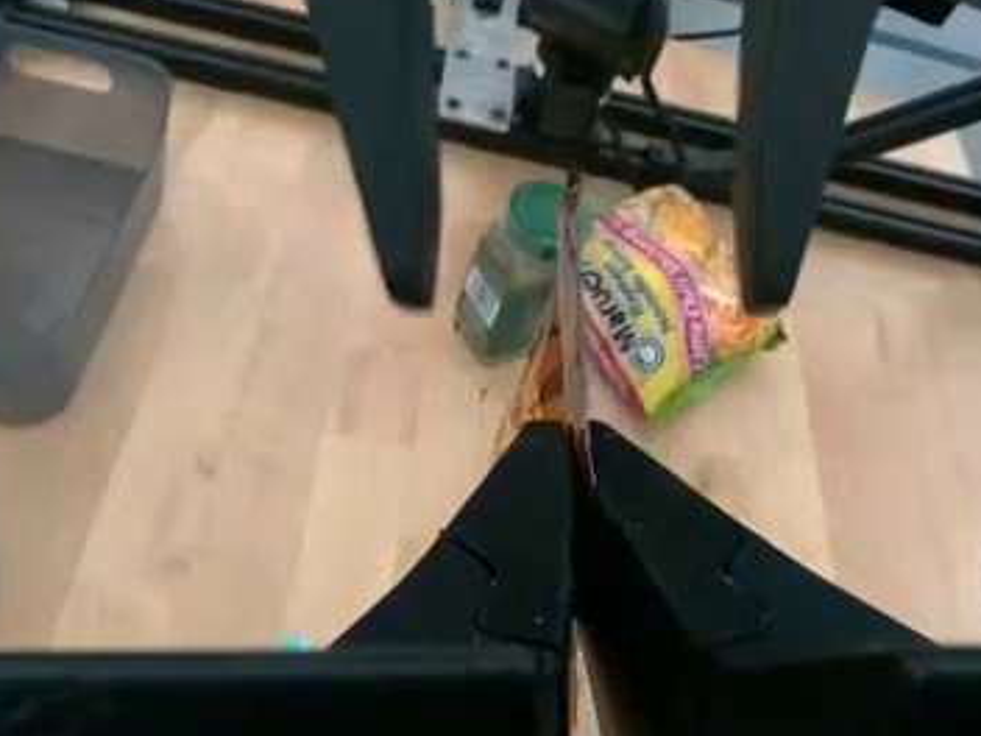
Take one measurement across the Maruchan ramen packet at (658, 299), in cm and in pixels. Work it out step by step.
Physical size ≈ 12.0 cm
Opposite edges: (602, 213), (713, 384)
Size in pixels = √((713 − 602)² + (384 − 213)²) = 204 px
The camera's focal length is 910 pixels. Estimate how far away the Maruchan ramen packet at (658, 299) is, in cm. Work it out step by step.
Depth = focal length × physical size / size in pixels = 910 × 12.0 / 204 = 53.5 cm
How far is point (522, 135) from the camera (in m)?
0.607
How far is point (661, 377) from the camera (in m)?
0.506
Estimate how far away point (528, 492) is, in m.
0.084
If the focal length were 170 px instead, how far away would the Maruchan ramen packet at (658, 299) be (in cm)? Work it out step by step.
Depth = focal length × physical size / size in pixels = 170 × 12.0 / 204 = 10.0 cm
